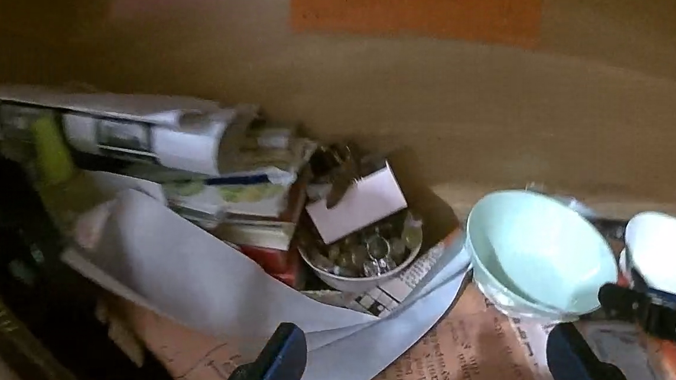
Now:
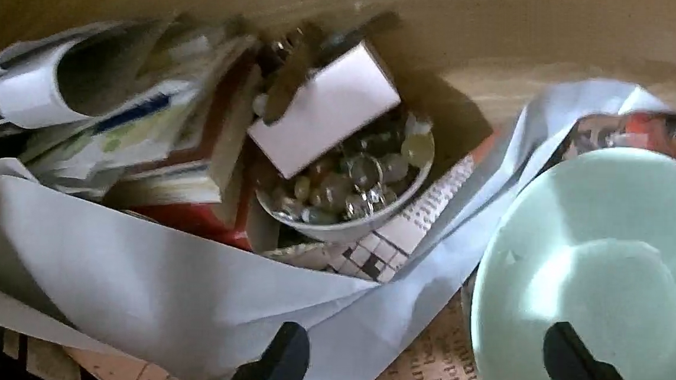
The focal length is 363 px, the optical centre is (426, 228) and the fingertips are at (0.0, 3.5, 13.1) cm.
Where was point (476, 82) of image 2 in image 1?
[455, 194]
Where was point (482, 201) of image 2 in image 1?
[448, 275]
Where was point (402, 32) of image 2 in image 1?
[410, 155]
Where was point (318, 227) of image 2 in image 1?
[343, 278]
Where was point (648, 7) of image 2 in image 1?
[587, 141]
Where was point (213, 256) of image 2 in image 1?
[270, 287]
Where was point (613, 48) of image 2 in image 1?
[559, 171]
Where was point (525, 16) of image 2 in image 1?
[494, 150]
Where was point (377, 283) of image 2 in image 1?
[378, 318]
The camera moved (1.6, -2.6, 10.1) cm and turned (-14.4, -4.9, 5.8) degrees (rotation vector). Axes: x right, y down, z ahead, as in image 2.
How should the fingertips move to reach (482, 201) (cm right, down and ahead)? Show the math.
In image 1: (448, 275)
Lens distortion: small
Without the rotation = (448, 275) rotated by (14.4, 4.9, -5.8) degrees = (480, 179)
Disparity in y = 179 − 201 = -22 px
Pixels from centre = 179 − 228 = -49 px
Depth = (focal length × move down − pixels from centre × move ahead) ÷ disparity = (363 × (-2.6) − (-49) × 10.1) ÷ (-22) = (-943.8 − (-494.9)) ÷ (-22) = -448.9 ÷ (-22) = 20.4 cm
Right of the camera = (x − centre x) × depth ÷ focal length = (482 − 426) × 20.4 ÷ 363 = 3.1 cm
Down from the camera = (y − centre y) × depth ÷ focal length = (201 − 228) × 20.4 ÷ 363 = -1.5 cm
Offset = (right, down, depth) − fingertips = (3.1, -1.5, 20.4) − (0.0, 3.5, 13.1) = (3.1, -5.0, 7.3) cm
Between the fingers? no
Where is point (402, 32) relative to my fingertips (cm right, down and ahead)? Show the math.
In image 1: (410, 155)
Lens distortion: too large to triangulate
Depth ≈ 20.4 cm
Right of the camera ≈ -1.5 cm
Down from the camera ≈ -12.4 cm
Offset = (right, down, depth) − fingertips = (-1.5, -12.4, 20.4) − (0.0, 3.5, 13.1) = (-1.5, -15.9, 7.3) cm
Between the fingers? no
